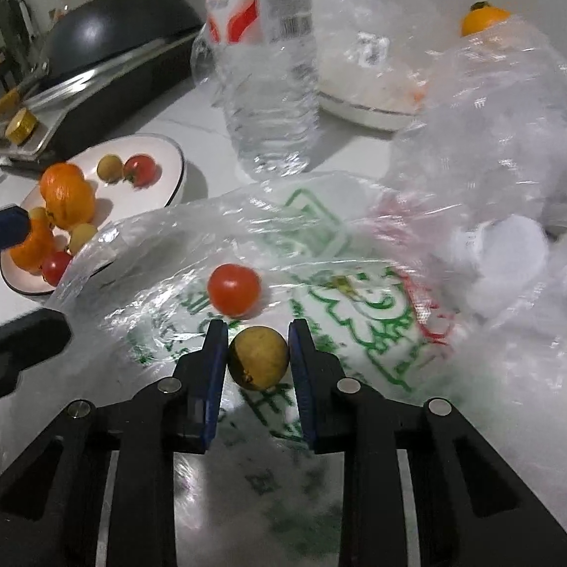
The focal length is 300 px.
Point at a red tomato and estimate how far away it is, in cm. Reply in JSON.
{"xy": [232, 287], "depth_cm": 14.9}
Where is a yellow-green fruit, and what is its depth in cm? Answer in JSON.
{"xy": [260, 349], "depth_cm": 10.8}
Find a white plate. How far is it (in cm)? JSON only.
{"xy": [119, 200], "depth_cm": 23.5}
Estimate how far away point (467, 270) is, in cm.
9.8
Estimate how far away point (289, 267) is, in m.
0.17
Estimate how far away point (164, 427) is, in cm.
6.5
